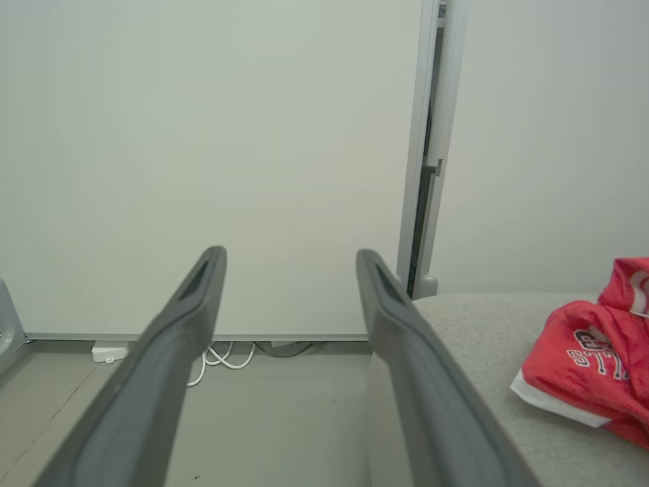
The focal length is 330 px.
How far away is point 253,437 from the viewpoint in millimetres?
648

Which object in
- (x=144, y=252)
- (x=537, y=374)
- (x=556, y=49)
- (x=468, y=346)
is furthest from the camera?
(x=144, y=252)

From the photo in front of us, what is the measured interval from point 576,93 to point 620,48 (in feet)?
0.34

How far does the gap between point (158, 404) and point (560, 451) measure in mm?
317

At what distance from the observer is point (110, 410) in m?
0.05

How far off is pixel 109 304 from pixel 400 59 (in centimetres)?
83.6

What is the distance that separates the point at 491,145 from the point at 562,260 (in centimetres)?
33.0

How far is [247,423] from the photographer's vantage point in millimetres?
676

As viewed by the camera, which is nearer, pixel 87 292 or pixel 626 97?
pixel 626 97

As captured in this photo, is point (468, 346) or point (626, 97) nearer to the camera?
point (468, 346)

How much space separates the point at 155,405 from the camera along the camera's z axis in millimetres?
58

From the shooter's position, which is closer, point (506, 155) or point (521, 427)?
point (521, 427)

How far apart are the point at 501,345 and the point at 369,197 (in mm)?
400

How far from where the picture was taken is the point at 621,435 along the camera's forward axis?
0.26m

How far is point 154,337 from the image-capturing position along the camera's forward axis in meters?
0.07

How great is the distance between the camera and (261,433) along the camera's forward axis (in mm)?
658

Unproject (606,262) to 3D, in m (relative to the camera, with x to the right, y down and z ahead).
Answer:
(0.637, 0.044, 0.785)

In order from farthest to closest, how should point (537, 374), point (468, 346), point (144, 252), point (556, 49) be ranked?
point (144, 252)
point (556, 49)
point (468, 346)
point (537, 374)

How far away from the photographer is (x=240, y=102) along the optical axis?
2.014 ft

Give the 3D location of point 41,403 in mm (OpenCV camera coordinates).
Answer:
(-641, 365, 677)

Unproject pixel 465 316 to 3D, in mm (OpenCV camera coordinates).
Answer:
(179, 94, 439)

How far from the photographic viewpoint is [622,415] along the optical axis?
0.810ft

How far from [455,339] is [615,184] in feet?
1.97
